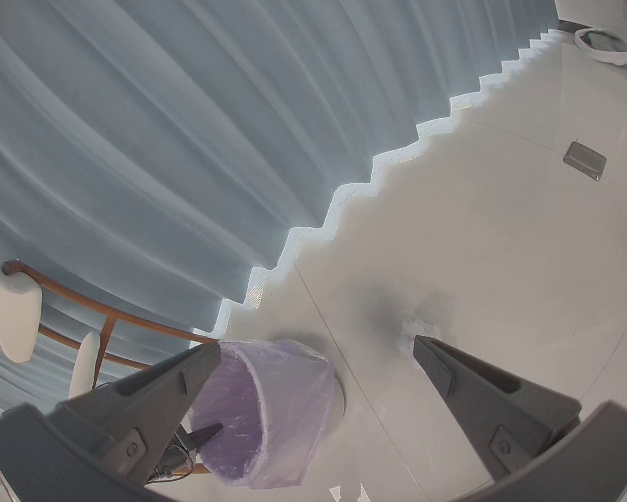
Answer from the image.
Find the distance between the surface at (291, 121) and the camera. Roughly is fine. The surface at (291, 121) sits about 48 centimetres away.
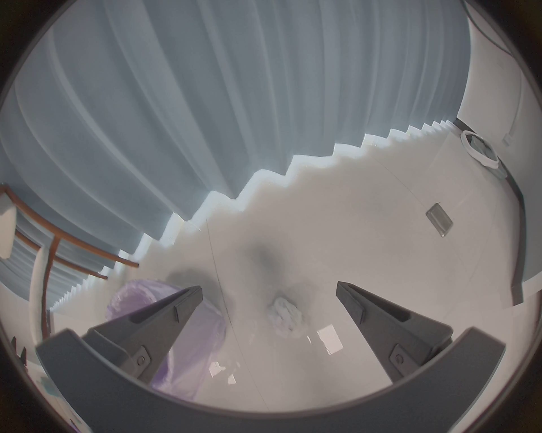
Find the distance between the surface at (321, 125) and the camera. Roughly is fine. The surface at (321, 125) sits about 47 centimetres away.
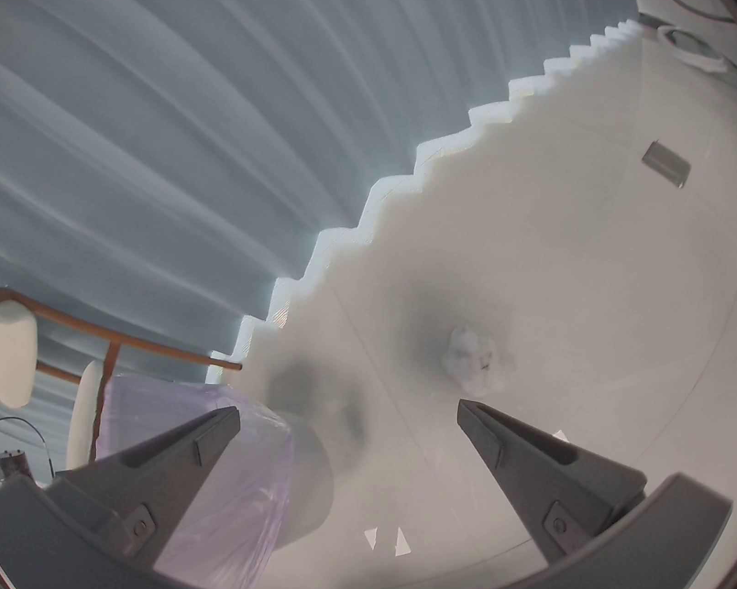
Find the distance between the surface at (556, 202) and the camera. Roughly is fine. The surface at (556, 202) sits about 39 centimetres away.
